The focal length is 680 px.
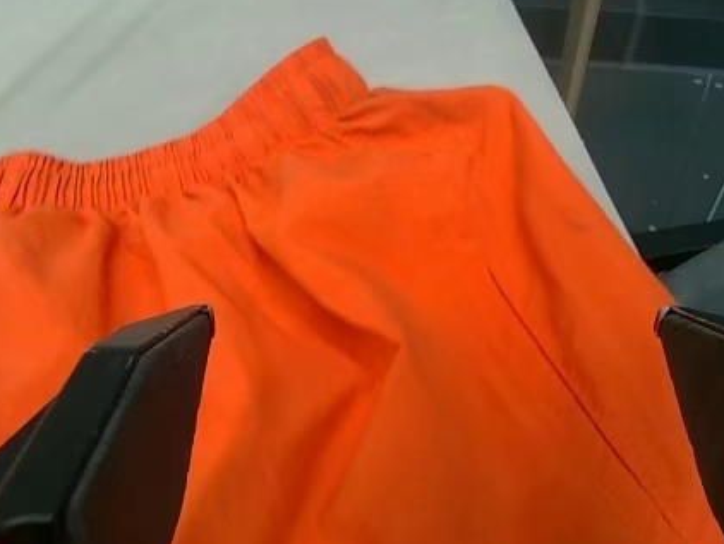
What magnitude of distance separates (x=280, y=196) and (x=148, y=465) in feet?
0.47

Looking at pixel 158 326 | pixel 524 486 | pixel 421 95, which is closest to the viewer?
pixel 158 326

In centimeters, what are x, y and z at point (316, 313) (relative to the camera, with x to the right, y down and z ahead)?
(-1.3, 1.2, 18.8)

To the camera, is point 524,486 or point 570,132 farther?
point 570,132

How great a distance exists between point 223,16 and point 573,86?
587 millimetres

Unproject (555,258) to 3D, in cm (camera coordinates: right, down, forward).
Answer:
(5.3, -0.4, 18.8)

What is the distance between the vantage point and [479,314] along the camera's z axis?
0.19m

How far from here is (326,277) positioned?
0.618 ft

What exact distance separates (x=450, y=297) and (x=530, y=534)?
6.8 centimetres

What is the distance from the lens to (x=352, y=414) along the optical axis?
17.1cm

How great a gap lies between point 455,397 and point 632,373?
1.77 inches

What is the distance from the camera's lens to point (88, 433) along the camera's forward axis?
0.07 meters

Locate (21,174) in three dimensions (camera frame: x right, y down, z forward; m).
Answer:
(-0.121, -0.035, 0.242)

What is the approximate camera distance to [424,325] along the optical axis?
0.601ft

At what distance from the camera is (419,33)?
29.9cm

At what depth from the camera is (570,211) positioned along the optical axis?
0.639ft

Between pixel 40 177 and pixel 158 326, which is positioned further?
pixel 40 177

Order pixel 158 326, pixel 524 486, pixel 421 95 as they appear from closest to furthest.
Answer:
pixel 158 326
pixel 524 486
pixel 421 95

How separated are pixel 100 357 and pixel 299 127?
0.559 feet

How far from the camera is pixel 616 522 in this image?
0.15m

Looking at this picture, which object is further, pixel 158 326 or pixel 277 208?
pixel 277 208

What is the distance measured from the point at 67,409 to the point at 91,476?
10mm

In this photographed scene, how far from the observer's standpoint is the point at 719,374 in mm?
88
